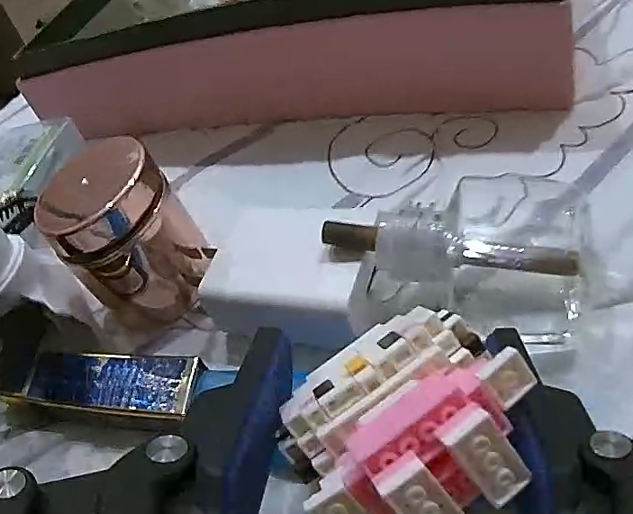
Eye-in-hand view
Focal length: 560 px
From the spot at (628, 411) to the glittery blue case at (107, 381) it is 14 cm.
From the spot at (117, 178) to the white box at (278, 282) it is 6 cm.
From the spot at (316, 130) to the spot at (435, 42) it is 6 cm.
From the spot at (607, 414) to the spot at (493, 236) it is 6 cm.
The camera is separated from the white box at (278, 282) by 15 cm.
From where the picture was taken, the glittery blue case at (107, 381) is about 16 cm away.
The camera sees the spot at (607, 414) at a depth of 12 cm.
